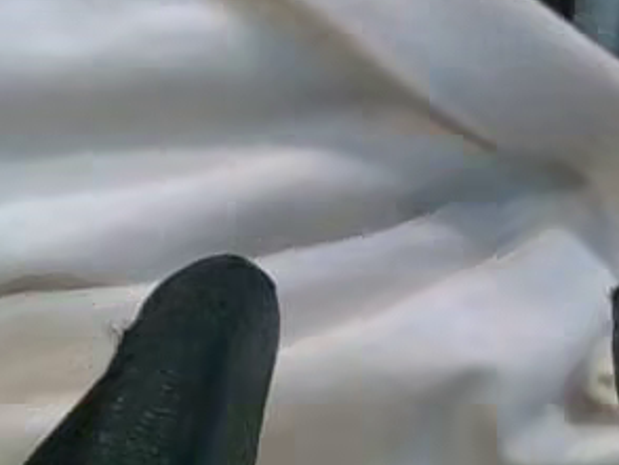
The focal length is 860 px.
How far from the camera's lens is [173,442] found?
0.07m

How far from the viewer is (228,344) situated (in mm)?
79

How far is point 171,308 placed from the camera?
0.08m

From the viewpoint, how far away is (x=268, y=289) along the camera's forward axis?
96mm

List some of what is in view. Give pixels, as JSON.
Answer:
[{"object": "white garment", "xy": [110, 192]}]

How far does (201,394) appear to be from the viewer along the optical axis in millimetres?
70

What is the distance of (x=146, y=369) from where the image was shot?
0.240ft

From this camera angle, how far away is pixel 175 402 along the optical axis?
6.8cm

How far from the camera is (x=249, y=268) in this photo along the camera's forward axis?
95mm
